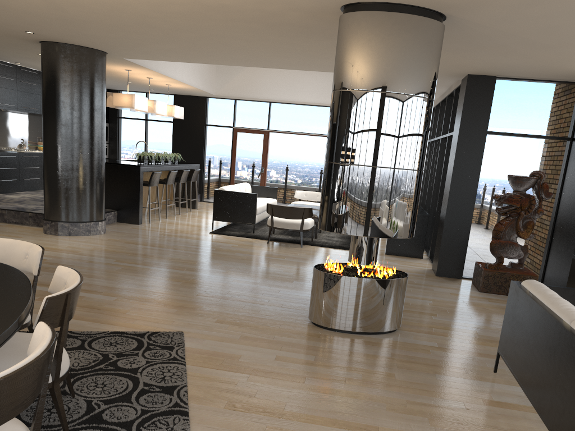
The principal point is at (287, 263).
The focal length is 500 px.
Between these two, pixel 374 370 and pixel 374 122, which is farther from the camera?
pixel 374 122

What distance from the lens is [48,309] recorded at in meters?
2.29

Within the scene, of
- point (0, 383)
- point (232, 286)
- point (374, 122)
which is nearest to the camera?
point (0, 383)

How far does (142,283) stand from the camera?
5.41 meters

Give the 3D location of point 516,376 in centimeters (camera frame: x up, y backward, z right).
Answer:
(-77, -336, 155)

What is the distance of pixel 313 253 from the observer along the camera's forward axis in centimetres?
786

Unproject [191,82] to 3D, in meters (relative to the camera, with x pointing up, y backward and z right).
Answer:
(3.90, -10.72, -2.07)

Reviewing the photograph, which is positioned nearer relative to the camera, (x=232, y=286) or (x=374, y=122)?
(x=374, y=122)

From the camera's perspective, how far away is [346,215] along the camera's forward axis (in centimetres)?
423

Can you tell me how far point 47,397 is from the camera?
9.52 feet

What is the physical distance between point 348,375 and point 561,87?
521cm

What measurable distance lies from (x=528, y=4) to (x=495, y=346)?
2.77 meters

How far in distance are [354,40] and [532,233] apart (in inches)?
150

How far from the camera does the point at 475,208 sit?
6909mm

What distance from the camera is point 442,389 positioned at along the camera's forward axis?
3.51 meters

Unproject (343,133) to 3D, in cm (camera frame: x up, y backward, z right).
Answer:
(107, -412, 46)

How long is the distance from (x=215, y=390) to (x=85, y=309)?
189cm

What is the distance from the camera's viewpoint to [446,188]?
7.07 m

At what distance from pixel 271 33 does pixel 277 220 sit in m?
3.54

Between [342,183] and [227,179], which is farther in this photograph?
[227,179]

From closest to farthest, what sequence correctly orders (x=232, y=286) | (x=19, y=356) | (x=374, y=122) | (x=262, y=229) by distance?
1. (x=19, y=356)
2. (x=374, y=122)
3. (x=232, y=286)
4. (x=262, y=229)

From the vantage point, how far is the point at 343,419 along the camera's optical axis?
9.83 feet

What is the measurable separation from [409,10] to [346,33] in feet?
1.66
